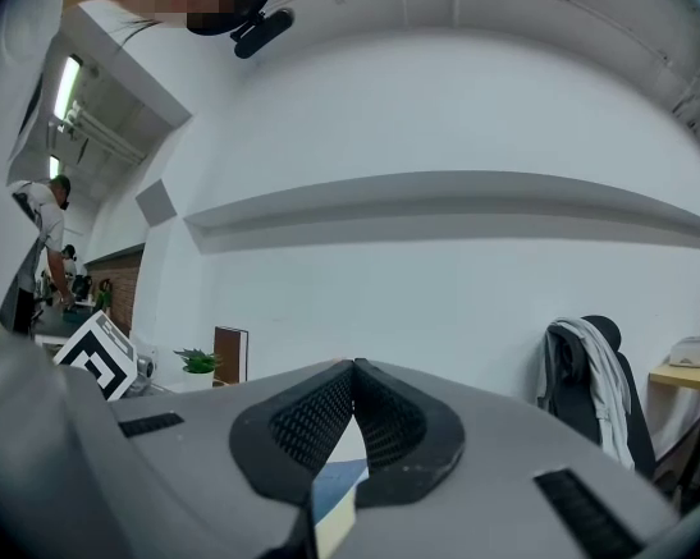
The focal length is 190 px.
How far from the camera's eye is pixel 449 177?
47.8 centimetres

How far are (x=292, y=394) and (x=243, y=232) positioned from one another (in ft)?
3.00

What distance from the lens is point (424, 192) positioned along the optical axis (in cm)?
57.0

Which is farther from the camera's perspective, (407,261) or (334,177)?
(407,261)

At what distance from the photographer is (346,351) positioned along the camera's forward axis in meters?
0.61

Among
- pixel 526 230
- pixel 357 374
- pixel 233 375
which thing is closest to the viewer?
pixel 357 374

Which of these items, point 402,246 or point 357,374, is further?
point 402,246

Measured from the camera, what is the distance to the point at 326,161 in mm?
566

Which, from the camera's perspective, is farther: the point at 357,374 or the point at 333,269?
the point at 333,269

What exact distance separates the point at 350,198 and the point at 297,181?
18.8 centimetres

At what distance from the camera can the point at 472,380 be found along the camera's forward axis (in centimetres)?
49.1

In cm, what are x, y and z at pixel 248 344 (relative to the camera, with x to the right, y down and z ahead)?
(-40.0, 26.3, 70.9)

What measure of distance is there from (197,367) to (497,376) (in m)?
0.93

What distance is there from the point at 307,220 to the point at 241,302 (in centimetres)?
43.8

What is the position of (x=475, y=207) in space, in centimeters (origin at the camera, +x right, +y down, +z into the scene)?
(43.1, -24.1, 56.6)

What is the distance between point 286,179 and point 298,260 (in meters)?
0.29

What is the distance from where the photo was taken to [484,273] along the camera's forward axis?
20.90 inches

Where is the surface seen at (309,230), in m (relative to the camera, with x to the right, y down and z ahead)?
(-0.158, -0.185, 0.718)

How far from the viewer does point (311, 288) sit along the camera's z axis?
0.68m

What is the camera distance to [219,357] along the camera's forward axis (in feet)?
2.23

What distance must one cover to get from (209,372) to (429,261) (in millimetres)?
789

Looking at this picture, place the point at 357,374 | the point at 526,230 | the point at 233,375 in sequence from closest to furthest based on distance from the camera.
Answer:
1. the point at 357,374
2. the point at 526,230
3. the point at 233,375

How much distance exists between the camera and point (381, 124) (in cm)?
54.2
